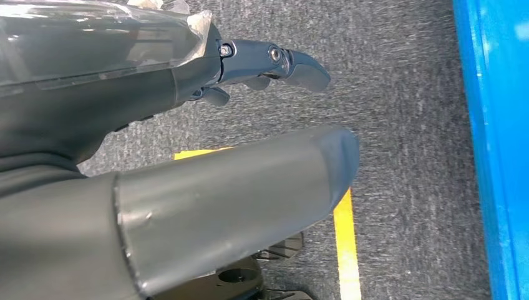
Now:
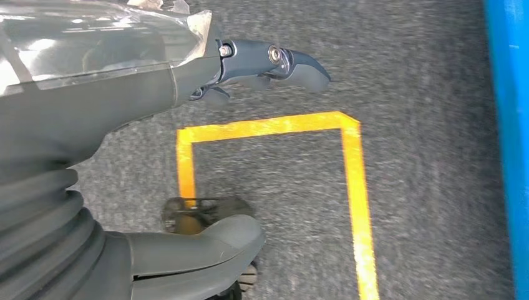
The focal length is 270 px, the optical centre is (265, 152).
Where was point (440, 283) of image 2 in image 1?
out of view
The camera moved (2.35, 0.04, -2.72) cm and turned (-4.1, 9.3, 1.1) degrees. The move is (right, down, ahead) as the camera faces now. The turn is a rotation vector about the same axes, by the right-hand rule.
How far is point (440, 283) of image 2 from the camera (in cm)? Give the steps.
Same point in image 1: out of view, so can't triangulate
Estimated depth ≈ 49.5 cm
